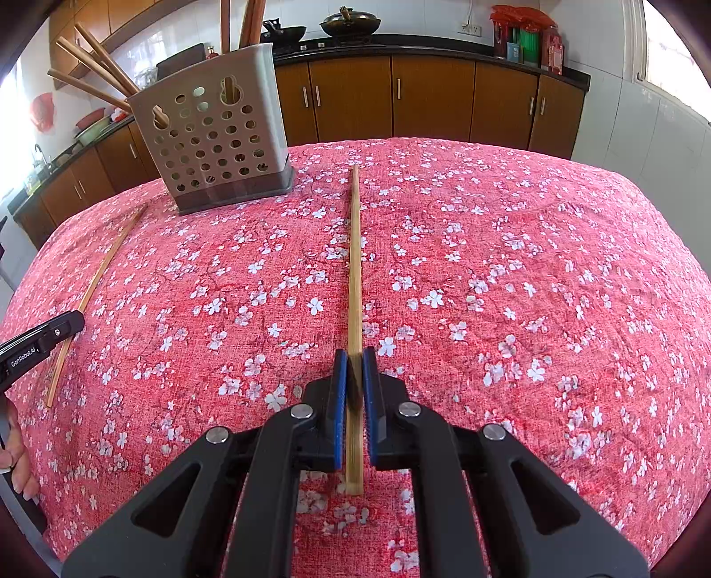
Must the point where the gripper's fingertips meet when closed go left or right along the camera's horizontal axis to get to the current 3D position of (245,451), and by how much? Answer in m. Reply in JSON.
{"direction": "left", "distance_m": 0.033}

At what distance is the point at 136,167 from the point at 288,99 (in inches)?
43.44

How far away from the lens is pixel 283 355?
0.440ft

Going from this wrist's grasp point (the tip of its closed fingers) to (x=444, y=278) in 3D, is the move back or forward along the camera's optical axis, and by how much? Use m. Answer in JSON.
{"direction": "forward", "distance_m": 0.030}

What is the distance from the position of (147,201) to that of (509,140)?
1.624 m

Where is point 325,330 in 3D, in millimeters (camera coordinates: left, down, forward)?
(15, 22, 143)

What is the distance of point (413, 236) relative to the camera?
0.188 m

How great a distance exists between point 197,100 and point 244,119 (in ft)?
0.155

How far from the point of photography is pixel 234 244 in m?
0.195

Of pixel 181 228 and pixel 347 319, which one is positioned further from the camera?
pixel 181 228

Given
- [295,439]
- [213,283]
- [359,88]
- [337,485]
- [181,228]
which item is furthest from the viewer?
[359,88]

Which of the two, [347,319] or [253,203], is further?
[253,203]

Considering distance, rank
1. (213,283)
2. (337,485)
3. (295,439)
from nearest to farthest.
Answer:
(295,439) < (337,485) < (213,283)

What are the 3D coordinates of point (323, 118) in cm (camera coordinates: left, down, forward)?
(15.4, -83.9, 116.3)

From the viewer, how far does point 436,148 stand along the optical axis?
29.8 cm

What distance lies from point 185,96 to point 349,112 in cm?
121.9

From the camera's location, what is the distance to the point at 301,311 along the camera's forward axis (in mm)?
151

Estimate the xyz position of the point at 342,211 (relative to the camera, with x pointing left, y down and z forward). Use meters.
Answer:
(0.010, -0.061, 0.212)

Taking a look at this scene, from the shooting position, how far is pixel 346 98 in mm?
1082

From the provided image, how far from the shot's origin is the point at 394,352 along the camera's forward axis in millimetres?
131

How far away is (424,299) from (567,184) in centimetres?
28.4

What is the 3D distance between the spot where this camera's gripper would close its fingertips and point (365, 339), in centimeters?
1.5

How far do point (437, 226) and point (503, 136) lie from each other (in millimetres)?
1471

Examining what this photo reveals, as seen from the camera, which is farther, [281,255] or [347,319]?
[281,255]

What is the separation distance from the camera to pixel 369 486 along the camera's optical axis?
3.60 inches

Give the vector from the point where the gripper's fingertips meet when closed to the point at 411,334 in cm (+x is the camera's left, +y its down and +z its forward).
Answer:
(-2.8, -1.4, 0.8)

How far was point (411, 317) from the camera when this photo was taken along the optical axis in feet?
0.472
